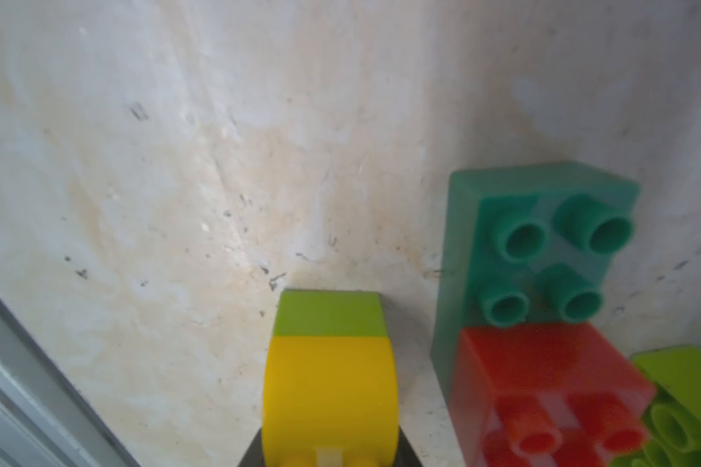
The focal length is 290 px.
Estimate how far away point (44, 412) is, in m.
0.13
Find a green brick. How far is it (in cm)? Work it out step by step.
Location: (315, 313)
Edge pixels: (277, 313), (382, 313)
Apparent span = 382 - 277 = 105 px
Actual span ≈ 3.0 cm
Distance = focal length * actual span / apparent span = 290 * 3.0 / 105 = 8.3 cm
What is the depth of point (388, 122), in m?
0.07
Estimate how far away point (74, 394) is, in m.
0.14
